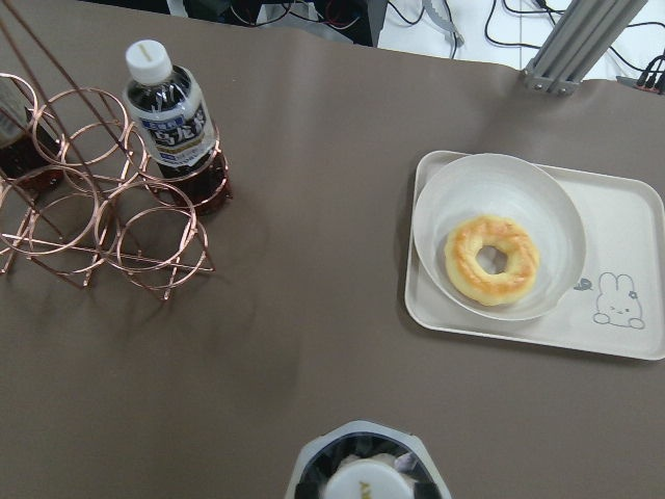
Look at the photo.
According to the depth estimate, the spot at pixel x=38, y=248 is fifty-two centimetres from the camera.
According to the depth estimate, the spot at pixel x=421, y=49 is seventy-eight centimetres from the camera.
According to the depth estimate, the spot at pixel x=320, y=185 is fifty-seven centimetres from the camera.
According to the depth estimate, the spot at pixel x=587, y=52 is fifty-seven centimetres from the camera.
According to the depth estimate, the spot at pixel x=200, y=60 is sixty-two centimetres from the camera.
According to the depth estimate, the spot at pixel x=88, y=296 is fifty-one centimetres from the camera.
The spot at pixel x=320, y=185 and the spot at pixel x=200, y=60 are twenty-three centimetres apart.
